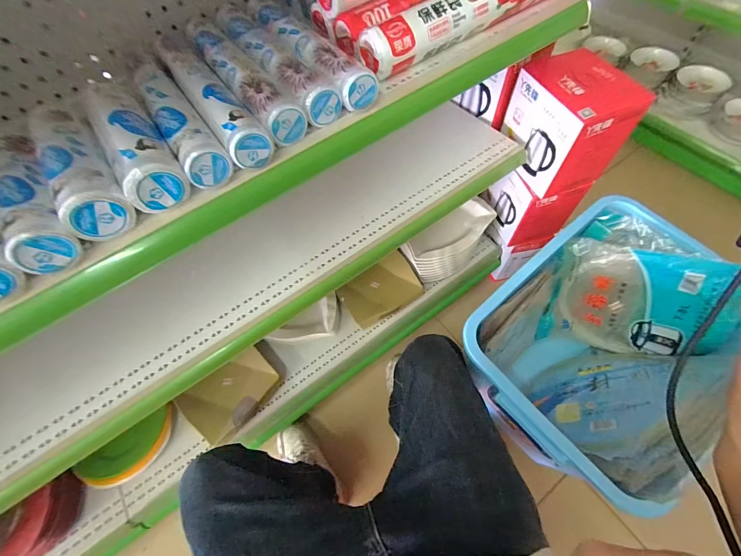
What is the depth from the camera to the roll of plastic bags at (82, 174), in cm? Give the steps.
Opposite edges: (39, 107), (111, 239)
True size across the line of sight ≈ 16.0 cm
Size in the image = √((111 − 39)² + (239 − 107)²) = 150 px
Focal length ≈ 330 px
Distance from the camera = focal length × true size ÷ size in the image = 330 × 16.0 ÷ 150 = 35.2 cm
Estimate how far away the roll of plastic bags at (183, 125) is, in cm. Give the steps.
Opposite edges: (146, 61), (219, 186)
True size across the line of sight ≈ 17.2 cm
Size in the image = √((219 − 146)² + (186 − 61)²) = 145 px
Distance from the camera = focal length × true size ÷ size in the image = 330 × 17.2 ÷ 145 = 39.1 cm
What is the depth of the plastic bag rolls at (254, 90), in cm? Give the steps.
Opposite edges: (196, 19), (300, 140)
True size across the line of sight ≈ 20.7 cm
Size in the image = √((300 − 196)² + (140 − 19)²) = 160 px
Distance from the camera = focal length × true size ÷ size in the image = 330 × 20.7 ÷ 160 = 42.7 cm
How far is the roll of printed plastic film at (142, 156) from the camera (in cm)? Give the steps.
Opposite edges: (100, 83), (165, 211)
True size across the line of sight ≈ 15.9 cm
Size in the image = √((165 − 100)² + (211 − 83)²) = 144 px
Distance from the camera = focal length × true size ÷ size in the image = 330 × 15.9 ÷ 144 = 36.4 cm
